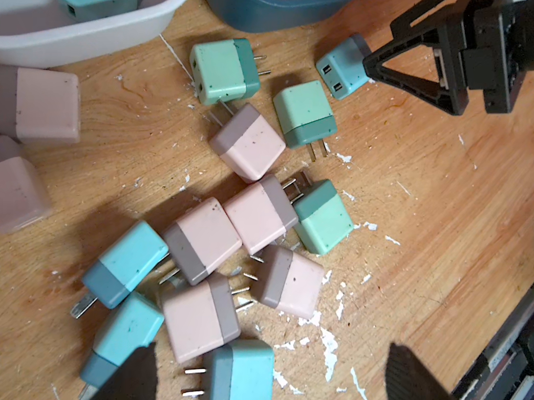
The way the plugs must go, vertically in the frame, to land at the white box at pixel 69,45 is up.
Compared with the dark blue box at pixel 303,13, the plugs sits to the left in the photo.
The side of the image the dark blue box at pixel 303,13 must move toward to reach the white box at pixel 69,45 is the left.
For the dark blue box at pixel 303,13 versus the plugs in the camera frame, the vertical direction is up.
